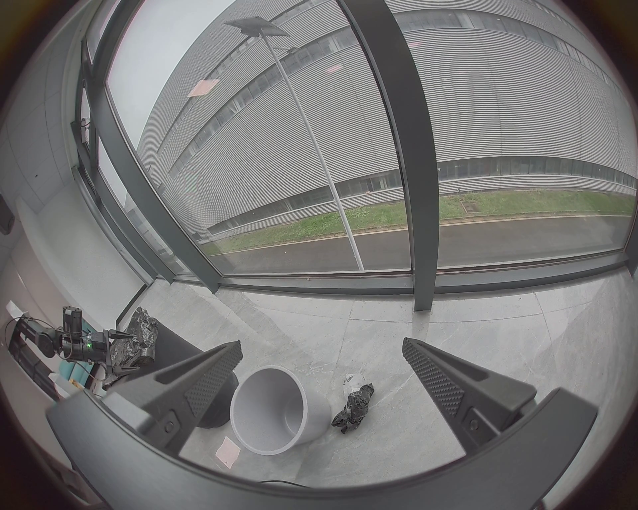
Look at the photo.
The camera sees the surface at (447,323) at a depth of 47.1 cm.
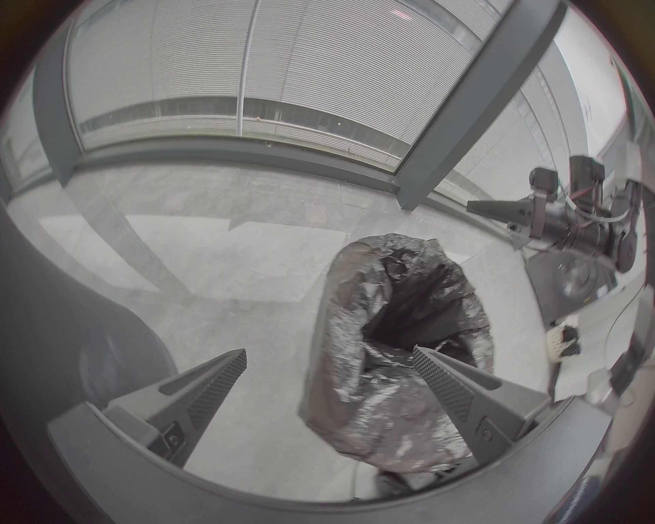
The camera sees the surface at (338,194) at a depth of 53.3 cm.
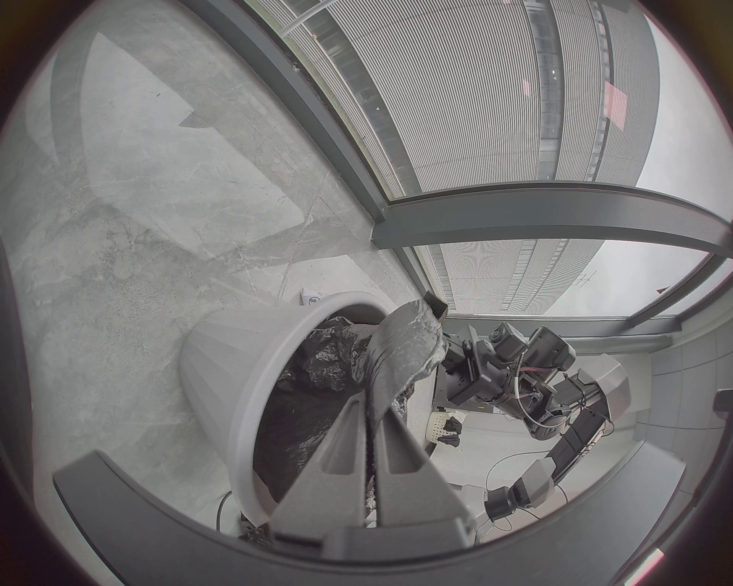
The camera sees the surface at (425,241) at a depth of 56.9 cm.
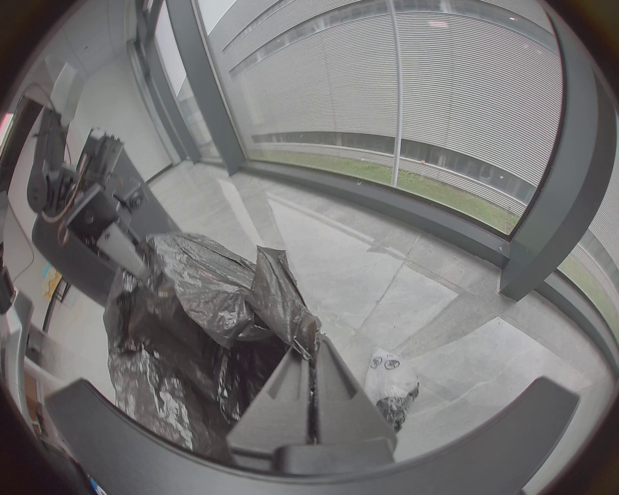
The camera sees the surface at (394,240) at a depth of 39.8 cm.
